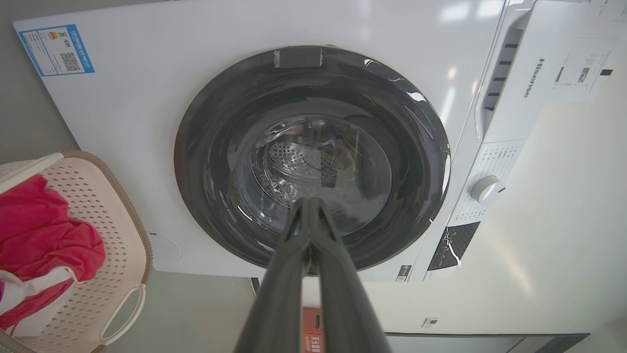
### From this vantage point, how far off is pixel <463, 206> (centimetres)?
51.7 cm.

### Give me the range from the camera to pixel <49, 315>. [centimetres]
39.9 cm.

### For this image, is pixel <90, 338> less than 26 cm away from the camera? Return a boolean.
False

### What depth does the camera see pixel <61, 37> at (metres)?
0.340 m.

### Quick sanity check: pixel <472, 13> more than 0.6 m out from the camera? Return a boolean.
False

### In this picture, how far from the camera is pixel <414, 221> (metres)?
0.508 m.

